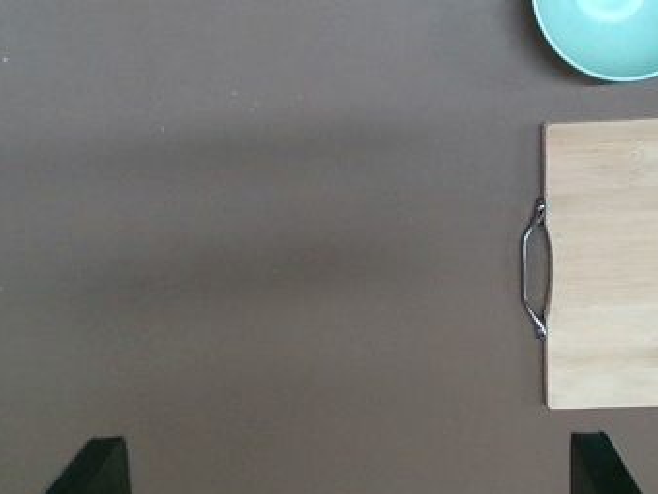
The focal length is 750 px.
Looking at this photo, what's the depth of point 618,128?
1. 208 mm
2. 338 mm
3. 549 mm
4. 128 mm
3. 549 mm
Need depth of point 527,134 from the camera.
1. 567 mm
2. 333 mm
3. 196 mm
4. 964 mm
1. 567 mm
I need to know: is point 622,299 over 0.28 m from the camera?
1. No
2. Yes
2. Yes
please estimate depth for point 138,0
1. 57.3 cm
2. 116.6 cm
1. 57.3 cm
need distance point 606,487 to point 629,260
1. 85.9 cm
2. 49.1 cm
2. 49.1 cm
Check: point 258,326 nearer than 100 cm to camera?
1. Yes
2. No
1. Yes
